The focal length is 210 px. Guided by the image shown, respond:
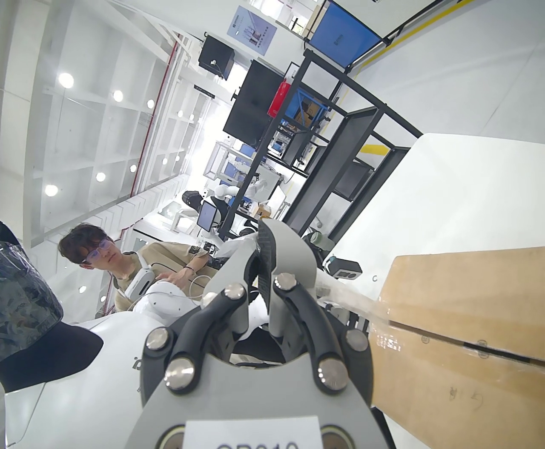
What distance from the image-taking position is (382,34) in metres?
2.466

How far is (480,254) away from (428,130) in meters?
1.585

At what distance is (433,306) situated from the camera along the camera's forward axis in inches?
10.50

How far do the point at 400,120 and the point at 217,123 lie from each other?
515.1 cm

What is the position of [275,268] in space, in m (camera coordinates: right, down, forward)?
(0.003, 0.020, 0.099)

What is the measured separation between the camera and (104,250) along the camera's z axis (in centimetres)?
86.2

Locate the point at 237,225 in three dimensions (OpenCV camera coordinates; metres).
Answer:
(-0.257, -0.008, 1.686)

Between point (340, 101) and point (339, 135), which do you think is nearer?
point (339, 135)

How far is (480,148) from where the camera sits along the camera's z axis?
1.455 ft

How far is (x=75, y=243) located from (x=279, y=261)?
1.083 metres

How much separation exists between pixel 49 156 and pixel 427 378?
15.103 ft

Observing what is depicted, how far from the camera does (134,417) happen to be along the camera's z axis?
0.293 metres

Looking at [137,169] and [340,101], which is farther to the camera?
[137,169]

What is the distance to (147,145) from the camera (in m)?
4.607

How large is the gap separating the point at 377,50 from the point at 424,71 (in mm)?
1732

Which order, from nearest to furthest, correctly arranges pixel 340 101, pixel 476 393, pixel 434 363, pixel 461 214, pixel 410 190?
pixel 476 393
pixel 434 363
pixel 461 214
pixel 410 190
pixel 340 101

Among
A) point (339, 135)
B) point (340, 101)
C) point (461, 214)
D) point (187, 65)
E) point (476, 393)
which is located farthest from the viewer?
point (187, 65)

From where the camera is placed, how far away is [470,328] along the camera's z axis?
0.218m

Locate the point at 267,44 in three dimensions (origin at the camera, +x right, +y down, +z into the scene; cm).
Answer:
(-1.5, -292.6, 305.5)

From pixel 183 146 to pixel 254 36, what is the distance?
3.283 metres

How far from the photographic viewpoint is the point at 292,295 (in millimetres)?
81

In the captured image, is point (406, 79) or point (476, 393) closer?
point (476, 393)

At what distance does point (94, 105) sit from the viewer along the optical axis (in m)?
3.234
